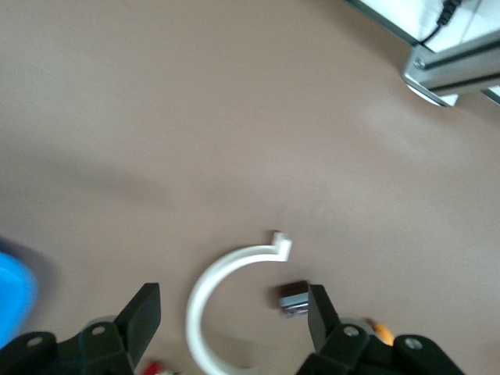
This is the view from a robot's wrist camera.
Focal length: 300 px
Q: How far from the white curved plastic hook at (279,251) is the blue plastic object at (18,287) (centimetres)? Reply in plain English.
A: ~24.7 cm
